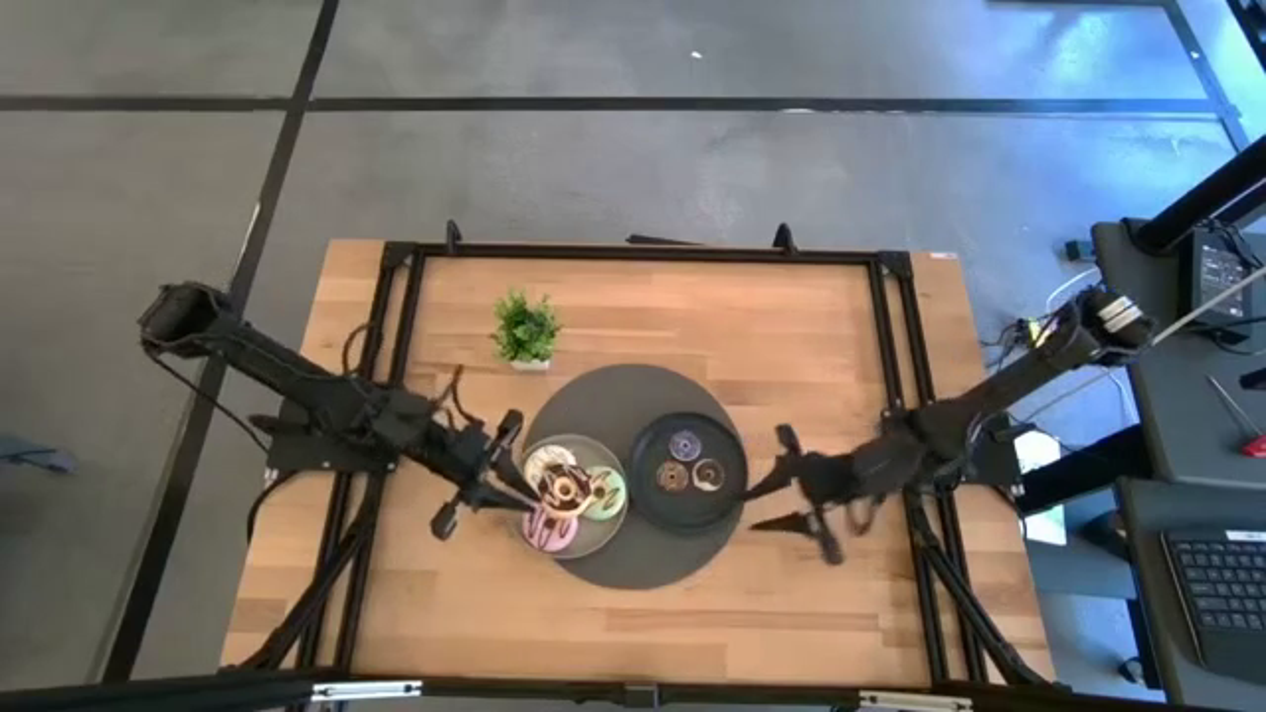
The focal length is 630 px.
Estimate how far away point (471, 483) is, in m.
0.775
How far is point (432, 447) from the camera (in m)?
0.783
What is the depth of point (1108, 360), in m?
0.720
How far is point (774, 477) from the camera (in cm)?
81.8
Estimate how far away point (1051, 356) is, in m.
0.710
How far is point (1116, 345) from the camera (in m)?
0.728
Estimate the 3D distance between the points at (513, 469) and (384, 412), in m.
0.174
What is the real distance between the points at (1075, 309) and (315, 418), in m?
0.994
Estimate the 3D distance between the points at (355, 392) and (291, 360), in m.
0.081
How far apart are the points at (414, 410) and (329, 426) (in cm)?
24.2
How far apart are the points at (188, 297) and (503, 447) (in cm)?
41.7
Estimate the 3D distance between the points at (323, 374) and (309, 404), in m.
0.132
